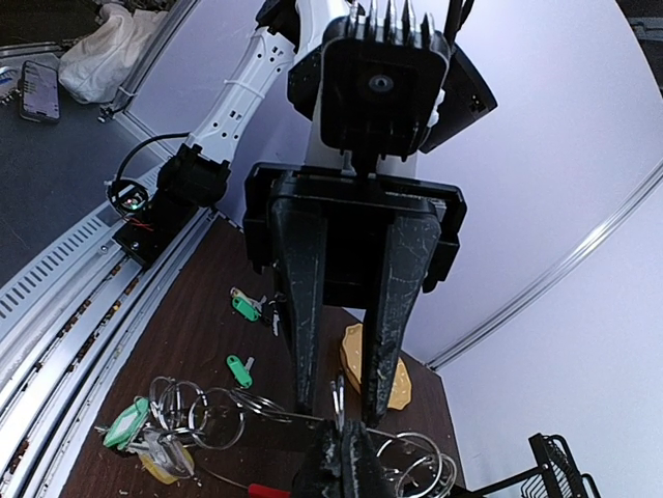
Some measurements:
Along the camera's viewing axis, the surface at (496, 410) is 69.7 centimeters out.
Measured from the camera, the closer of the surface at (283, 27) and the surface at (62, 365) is the surface at (62, 365).
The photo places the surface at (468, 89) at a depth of 17.5 centimeters.
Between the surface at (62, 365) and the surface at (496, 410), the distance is 82.0 centimeters.
